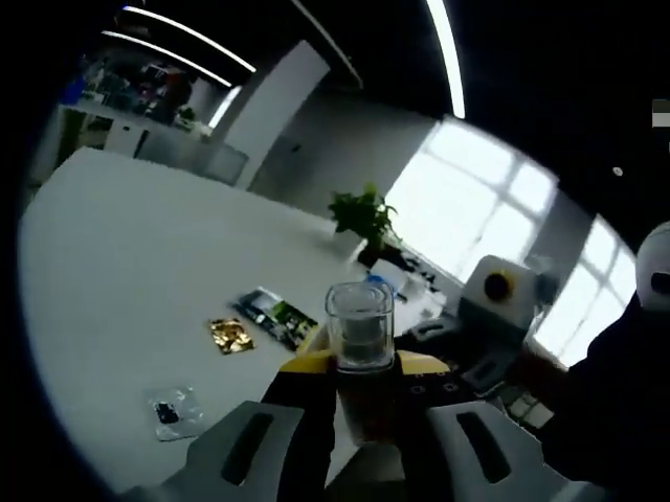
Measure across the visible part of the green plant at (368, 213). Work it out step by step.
Real size ~ 32.3 cm
Endpoints: (333, 199), (391, 223)
Size in the image = sqrt((391 - 333)**2 + (223 - 199)**2) = 63 px
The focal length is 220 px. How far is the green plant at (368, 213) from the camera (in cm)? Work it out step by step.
Distance from the camera = focal length * real size / size in the image = 220 * 32.3 / 63 = 112.8 cm
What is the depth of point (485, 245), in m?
2.13
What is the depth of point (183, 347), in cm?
20.4
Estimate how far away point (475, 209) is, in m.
2.17
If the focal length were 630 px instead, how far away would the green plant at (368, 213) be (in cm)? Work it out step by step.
Distance from the camera = focal length * real size / size in the image = 630 * 32.3 / 63 = 323.0 cm
